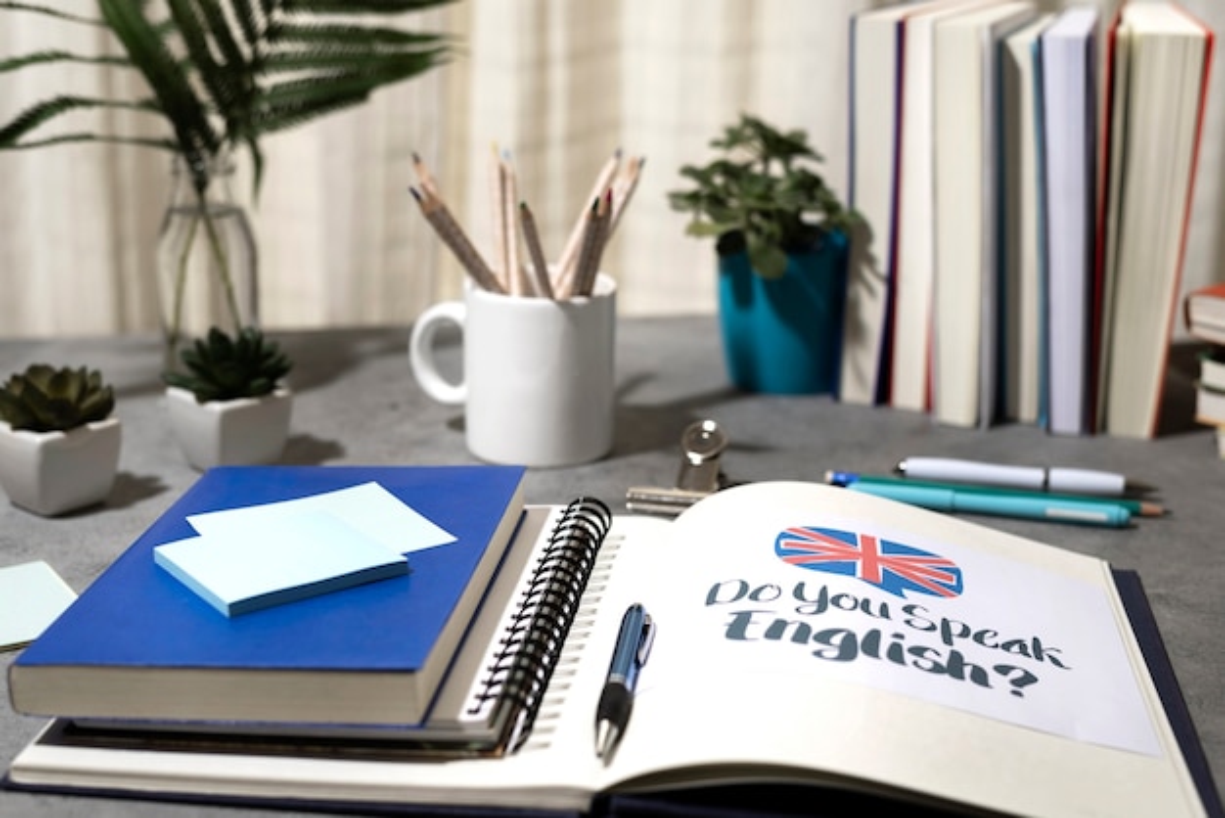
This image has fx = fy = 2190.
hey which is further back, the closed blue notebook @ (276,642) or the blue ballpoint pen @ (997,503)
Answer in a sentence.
The blue ballpoint pen is the more distant one.
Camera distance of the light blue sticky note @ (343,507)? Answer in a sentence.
I'd say 90.9 cm.
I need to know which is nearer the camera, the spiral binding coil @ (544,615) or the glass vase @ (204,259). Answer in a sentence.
It's the spiral binding coil.
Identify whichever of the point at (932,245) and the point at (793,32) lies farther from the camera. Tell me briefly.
The point at (793,32).
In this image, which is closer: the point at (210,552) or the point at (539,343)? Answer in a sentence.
The point at (210,552) is closest.
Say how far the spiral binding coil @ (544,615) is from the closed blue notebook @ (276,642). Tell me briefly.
Somewhere around 10.7 cm.
